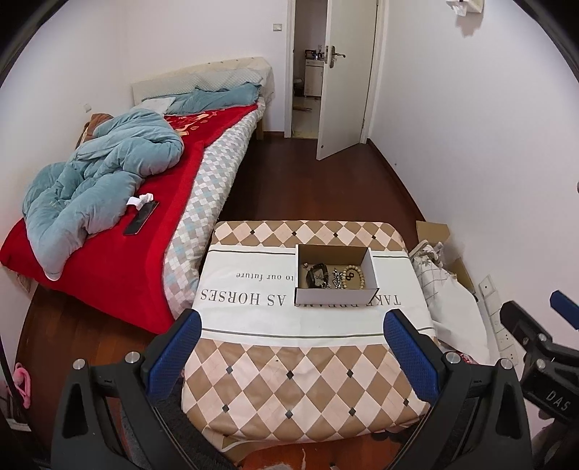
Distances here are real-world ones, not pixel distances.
### So how far is the spot at pixel column 306, row 413 from the spot at pixel column 438, row 280?
about 81.7 cm

### Depth estimate for the spot at pixel column 136, row 155, please.
about 67.7 cm

### How far does the camera sit from the spot at pixel column 400, row 233?
about 133.8 cm

### Which is nearer in depth, the spot at pixel column 362, row 321 or the spot at pixel column 438, row 280?
the spot at pixel column 362, row 321

